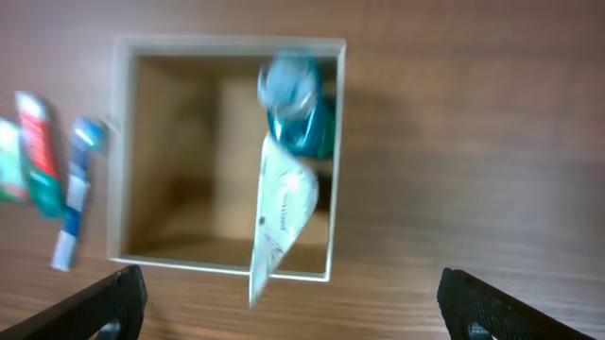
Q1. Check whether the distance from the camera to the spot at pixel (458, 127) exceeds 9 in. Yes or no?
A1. yes

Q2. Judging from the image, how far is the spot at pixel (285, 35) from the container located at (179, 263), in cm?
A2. approx. 25.8 cm

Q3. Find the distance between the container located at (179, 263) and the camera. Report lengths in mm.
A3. approx. 251 mm

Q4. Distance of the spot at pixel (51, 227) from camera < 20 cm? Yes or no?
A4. no

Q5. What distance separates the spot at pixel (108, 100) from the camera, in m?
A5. approx. 0.362 m

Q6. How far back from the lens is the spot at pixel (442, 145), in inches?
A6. approx. 12.9 in

